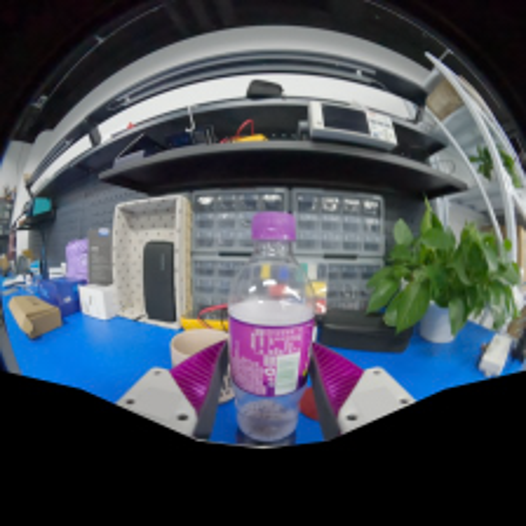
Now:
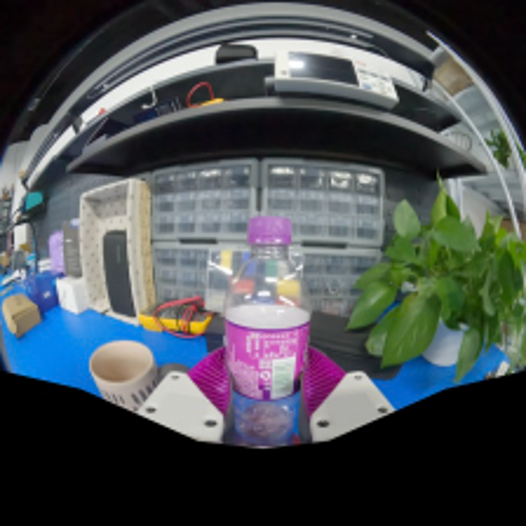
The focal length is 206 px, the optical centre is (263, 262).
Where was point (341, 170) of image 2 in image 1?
[352, 197]
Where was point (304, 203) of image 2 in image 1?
[324, 224]
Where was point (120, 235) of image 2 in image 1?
[166, 245]
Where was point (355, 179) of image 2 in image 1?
[362, 205]
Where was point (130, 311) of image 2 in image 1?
[171, 316]
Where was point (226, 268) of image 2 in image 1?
hidden
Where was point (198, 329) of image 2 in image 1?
hidden
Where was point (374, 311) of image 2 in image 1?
[385, 298]
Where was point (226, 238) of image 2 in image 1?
hidden
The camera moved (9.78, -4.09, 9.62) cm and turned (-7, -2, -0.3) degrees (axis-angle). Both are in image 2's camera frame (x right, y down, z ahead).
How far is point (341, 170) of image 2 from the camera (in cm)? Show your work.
Match in image 1: (352, 197)
Lens distortion: too large to triangulate
Depth by eye ~ 38.8 cm
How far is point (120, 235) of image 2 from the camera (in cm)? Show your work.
Match in image 1: (166, 245)
Lens distortion: too large to triangulate
Depth by eye ~ 38.0 cm
